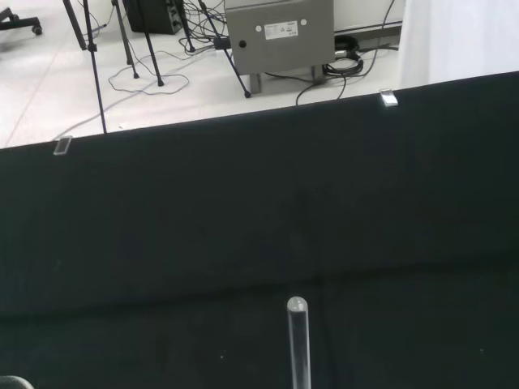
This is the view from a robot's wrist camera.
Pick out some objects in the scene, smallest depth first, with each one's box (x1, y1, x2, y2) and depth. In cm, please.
1. clear plastic rod: [287, 297, 311, 389]; 18.8 cm
2. white curtain: [399, 0, 519, 88]; 126.8 cm
3. black tripod: [63, 0, 107, 134]; 182.1 cm
4. gray metal box: [225, 0, 335, 75]; 210.4 cm
5. black cable: [296, 0, 397, 105]; 230.9 cm
6. black tripod: [111, 0, 139, 79]; 265.9 cm
7. black office chair: [0, 8, 43, 36]; 314.7 cm

